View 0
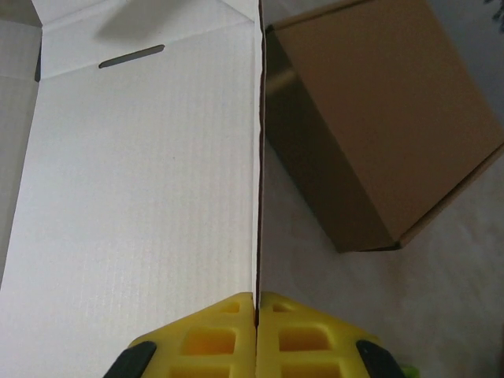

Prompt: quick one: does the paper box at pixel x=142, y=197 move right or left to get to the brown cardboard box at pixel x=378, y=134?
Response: right

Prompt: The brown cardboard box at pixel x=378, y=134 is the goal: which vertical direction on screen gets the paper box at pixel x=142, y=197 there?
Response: up

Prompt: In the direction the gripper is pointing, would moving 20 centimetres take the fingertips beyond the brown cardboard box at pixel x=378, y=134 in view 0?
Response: yep

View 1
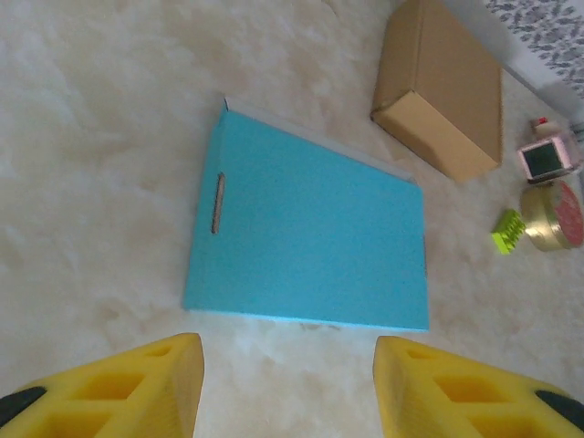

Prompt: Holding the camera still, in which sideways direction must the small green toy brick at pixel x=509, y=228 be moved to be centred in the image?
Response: left

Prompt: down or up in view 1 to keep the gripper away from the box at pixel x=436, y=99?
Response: down

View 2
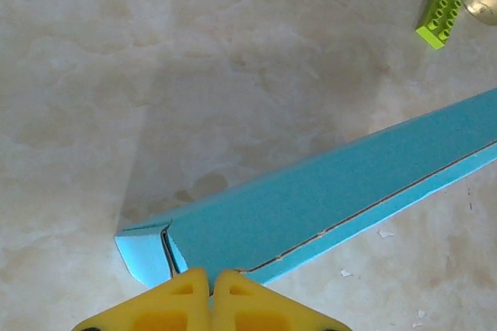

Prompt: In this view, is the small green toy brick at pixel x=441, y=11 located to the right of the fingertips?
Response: yep

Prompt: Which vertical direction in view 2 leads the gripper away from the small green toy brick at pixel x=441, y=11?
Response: down

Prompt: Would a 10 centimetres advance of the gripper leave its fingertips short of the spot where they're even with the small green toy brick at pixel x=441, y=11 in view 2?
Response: yep

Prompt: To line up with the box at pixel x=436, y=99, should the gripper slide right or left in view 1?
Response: right

